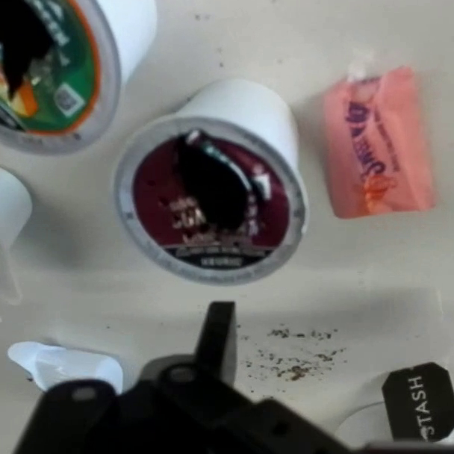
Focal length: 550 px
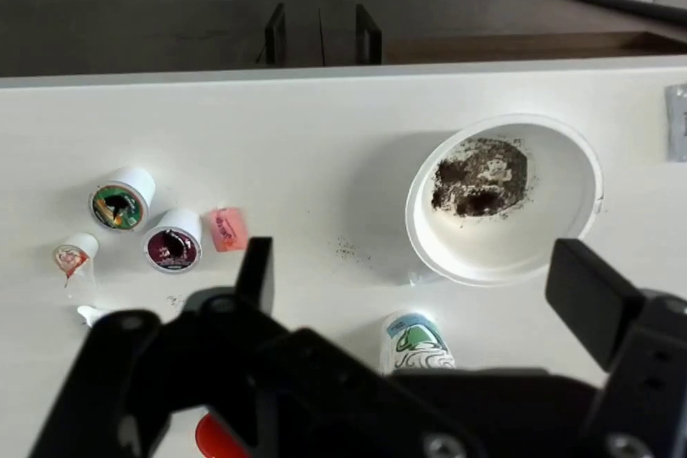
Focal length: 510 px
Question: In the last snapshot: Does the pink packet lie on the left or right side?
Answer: left

